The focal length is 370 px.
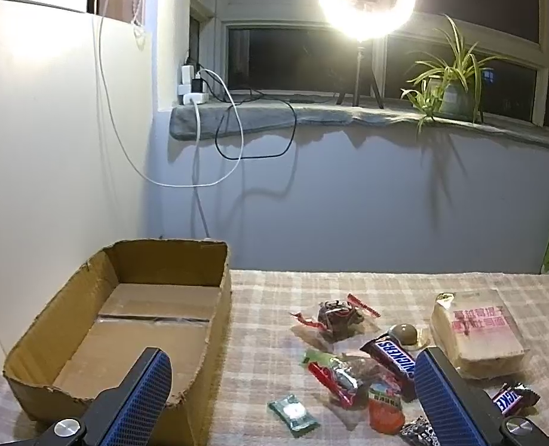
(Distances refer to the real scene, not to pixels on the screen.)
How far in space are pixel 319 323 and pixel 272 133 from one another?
57.7cm

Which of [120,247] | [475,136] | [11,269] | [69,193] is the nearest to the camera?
[11,269]

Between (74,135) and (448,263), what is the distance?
3.096ft

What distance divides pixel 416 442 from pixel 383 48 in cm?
154.5

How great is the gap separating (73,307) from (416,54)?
159.0cm

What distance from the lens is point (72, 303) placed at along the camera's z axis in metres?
0.352

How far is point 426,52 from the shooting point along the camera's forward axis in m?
1.411

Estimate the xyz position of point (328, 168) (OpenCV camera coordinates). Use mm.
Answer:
(128, -131, 873)

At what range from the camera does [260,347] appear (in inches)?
14.33

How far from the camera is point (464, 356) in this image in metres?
0.303

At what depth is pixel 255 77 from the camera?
154.0 cm

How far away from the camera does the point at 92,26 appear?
1.616ft

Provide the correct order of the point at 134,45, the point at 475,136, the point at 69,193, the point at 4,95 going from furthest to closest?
the point at 475,136 > the point at 134,45 > the point at 69,193 > the point at 4,95

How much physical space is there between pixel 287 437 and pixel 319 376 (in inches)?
2.36

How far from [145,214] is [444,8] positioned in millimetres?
1531

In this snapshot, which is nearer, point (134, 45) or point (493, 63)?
point (134, 45)

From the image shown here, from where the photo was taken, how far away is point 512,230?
0.899 m

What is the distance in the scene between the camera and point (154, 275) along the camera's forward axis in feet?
1.524

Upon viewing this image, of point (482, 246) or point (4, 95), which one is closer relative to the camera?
point (4, 95)

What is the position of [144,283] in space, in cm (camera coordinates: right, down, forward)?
(-17.4, 7.9, 46.7)

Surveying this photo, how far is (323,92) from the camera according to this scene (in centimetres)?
155.0

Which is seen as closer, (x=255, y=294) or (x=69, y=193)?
(x=255, y=294)

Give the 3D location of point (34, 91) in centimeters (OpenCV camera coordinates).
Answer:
(-30.8, -17.5, 37.9)
